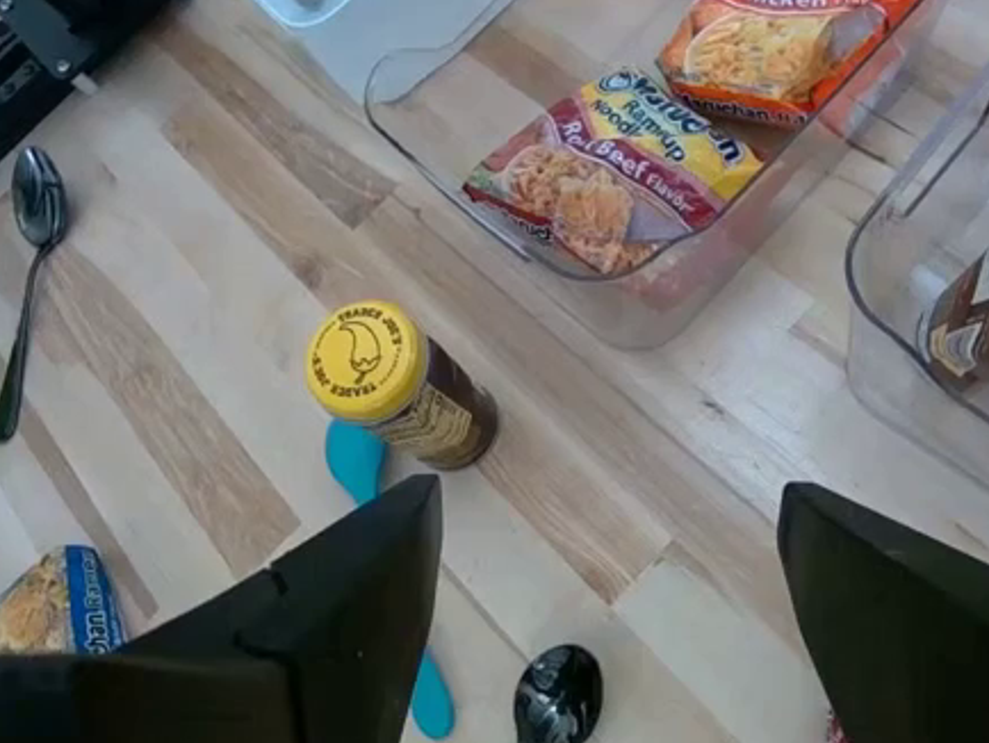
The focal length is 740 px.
**Question:** What's the actual width across the seasoning jar at pixel (390, 384) in millimeters? Answer in a sentence.
**Answer:** For the seasoning jar at pixel (390, 384), the width is 46mm.

**Question:** Depth comparison between the blue spoon at pixel (436, 703) and the seasoning jar at pixel (390, 384): which is farther? Answer in a sentence.
**Answer:** Of the blue spoon at pixel (436, 703) and the seasoning jar at pixel (390, 384), the one sitting further away is the blue spoon.

**Question:** Depth reading at the black spoon at pixel (561, 689) in millimeters? Answer in a sentence.
**Answer:** The camera sees the black spoon at pixel (561, 689) at a depth of 311mm.

